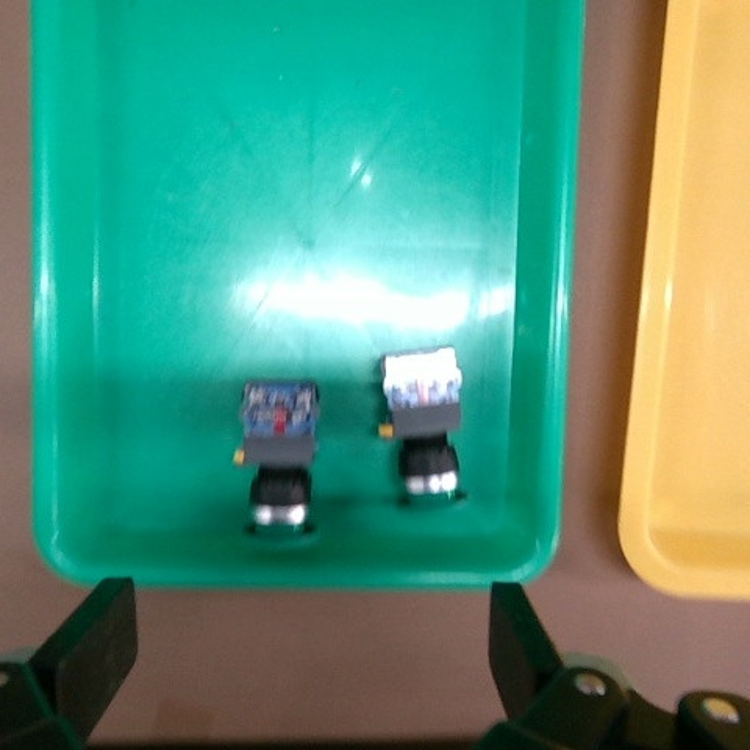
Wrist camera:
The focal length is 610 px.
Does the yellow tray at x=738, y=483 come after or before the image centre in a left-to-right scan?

After

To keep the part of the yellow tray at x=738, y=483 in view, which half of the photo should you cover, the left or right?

Left

